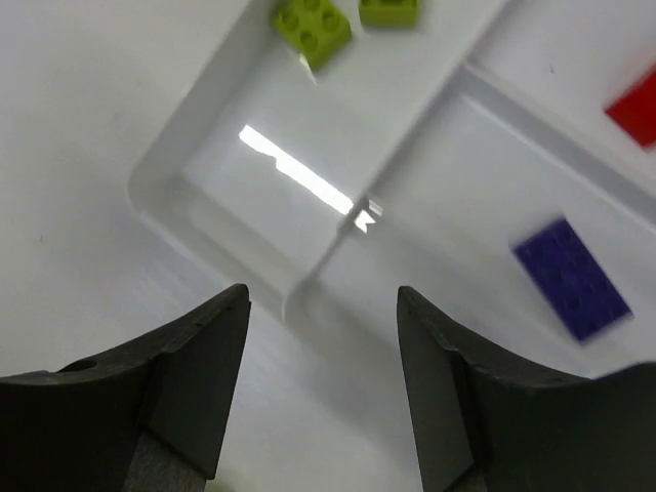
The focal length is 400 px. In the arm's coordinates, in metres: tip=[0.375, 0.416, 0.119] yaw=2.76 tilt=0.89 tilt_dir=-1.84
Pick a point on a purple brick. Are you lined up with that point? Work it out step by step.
Purple brick: pixel (555, 255)
Where the gripper would land, going straight down: (349, 278)
Gap right in the picture ≈ 0.111 m
Gap up in the picture ≈ 0.014 m
Picture right, in the arm's axes = (cos(yaw), sin(yaw)) = (cos(2.76), sin(2.76)) = (-0.928, 0.372)
Picture up, in the arm's axes = (-sin(yaw), cos(yaw)) = (-0.372, -0.928)
Move = gap right · picture right + gap up · picture up = 0.111 · (-0.928, 0.372) + 0.014 · (-0.372, -0.928) = (-0.108, 0.028) m
Goal = tip + move = (0.375, 0.416) + (-0.108, 0.028) = (0.267, 0.444) m
Distance to move = √((-0.108)² + 0.028²) = 0.112 m
Lined up (within 0.02 m)? 0.112 ≥ 0.02, so no
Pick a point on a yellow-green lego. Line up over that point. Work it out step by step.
Yellow-green lego: pixel (313, 26)
Where the gripper would land, going straight down: (349, 278)
Gap right in the picture ≈ -0.016 m
Gap up in the picture ≈ 0.138 m
Picture right, in the arm's axes = (cos(yaw), sin(yaw)) = (cos(2.76), sin(2.76)) = (-0.928, 0.372)
Picture up, in the arm's axes = (-sin(yaw), cos(yaw)) = (-0.372, -0.928)
Move = gap right · picture right + gap up · picture up = -0.016 · (-0.928, 0.372) + 0.138 · (-0.372, -0.928) = (-0.036, -0.134) m
Goal = tip + move = (0.375, 0.416) + (-0.036, -0.134) = (0.339, 0.282) m
Distance to move = √((-0.036)² + (-0.134)²) = 0.139 m
Already lined up (within 0.02 m)? 0.139 ≥ 0.02, so no
